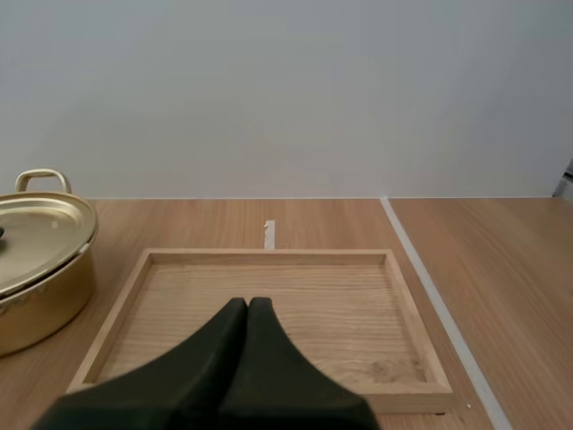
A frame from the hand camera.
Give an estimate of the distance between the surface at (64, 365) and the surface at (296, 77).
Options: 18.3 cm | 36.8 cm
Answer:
36.8 cm
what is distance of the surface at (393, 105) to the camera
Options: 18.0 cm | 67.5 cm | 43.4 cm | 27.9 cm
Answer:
43.4 cm
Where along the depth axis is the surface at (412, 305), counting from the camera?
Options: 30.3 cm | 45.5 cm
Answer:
30.3 cm
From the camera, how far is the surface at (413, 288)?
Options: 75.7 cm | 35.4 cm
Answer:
35.4 cm
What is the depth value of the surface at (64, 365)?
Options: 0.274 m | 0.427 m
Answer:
0.274 m
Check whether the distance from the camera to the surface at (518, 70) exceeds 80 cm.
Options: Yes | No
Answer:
No
